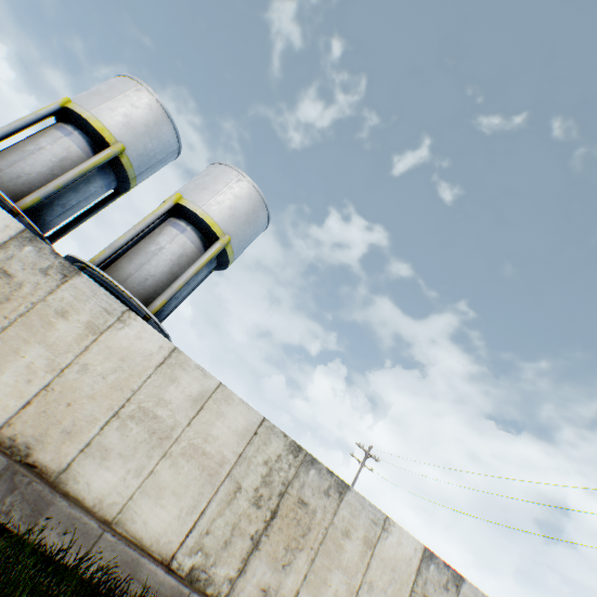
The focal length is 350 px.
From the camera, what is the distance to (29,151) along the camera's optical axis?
13261 millimetres

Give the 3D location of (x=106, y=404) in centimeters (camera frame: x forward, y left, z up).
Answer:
(660, 355, -196)

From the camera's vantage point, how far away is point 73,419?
6349mm

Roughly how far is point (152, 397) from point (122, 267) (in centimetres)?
819

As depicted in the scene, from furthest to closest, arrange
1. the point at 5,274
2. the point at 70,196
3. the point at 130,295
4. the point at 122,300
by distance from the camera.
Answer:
the point at 70,196
the point at 122,300
the point at 130,295
the point at 5,274

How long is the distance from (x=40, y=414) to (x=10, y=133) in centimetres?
1240

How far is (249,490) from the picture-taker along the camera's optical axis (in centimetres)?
710

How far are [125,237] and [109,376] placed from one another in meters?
8.33

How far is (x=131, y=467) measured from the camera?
647 cm

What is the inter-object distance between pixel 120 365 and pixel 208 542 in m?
3.67

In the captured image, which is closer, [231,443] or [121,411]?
[121,411]

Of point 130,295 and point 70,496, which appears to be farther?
point 130,295

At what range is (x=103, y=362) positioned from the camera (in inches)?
267

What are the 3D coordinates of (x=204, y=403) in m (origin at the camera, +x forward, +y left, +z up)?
(7.24, 1.93, -2.14)

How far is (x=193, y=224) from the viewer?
1484 cm

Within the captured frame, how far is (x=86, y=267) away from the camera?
12674 millimetres

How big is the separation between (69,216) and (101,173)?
223 centimetres

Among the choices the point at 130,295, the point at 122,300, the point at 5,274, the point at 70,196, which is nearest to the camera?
the point at 5,274

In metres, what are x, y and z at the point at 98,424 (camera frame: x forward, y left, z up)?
(6.47, 3.63, -2.26)

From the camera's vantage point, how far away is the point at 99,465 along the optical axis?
20.7ft

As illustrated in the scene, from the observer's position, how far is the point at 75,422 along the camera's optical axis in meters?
6.35

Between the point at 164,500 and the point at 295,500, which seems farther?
the point at 295,500

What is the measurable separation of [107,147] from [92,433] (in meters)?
12.6
